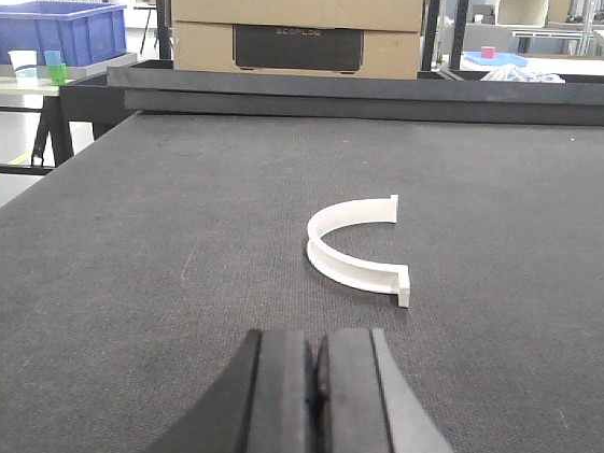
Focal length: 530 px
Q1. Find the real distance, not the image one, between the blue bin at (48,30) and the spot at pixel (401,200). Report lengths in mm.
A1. around 1297 mm

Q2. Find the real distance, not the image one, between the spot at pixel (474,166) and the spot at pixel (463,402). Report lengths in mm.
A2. around 523 mm

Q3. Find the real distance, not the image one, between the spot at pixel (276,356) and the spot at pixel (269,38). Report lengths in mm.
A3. around 993 mm

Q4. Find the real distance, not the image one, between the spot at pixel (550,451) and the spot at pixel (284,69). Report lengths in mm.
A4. around 863 mm

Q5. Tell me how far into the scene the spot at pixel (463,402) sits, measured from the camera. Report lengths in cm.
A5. around 34.0 cm

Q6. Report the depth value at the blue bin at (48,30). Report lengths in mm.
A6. around 1500 mm

